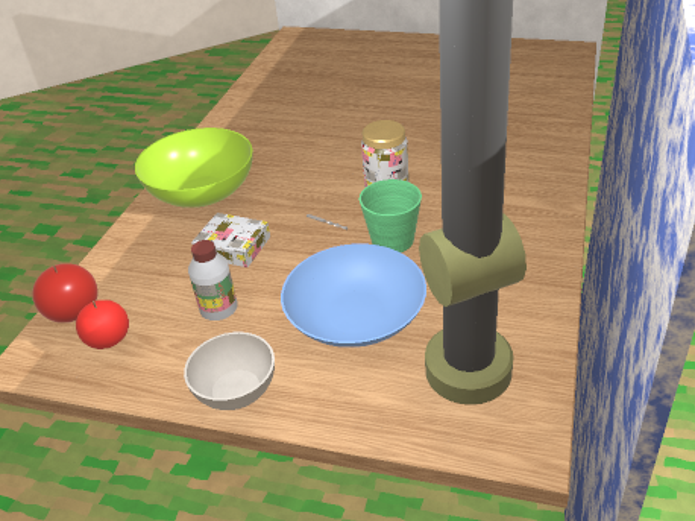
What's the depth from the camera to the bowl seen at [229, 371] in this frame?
~0.919 metres.
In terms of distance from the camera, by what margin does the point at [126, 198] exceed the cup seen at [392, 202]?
~1.703 metres.
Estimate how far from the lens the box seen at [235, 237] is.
~1.084 metres.
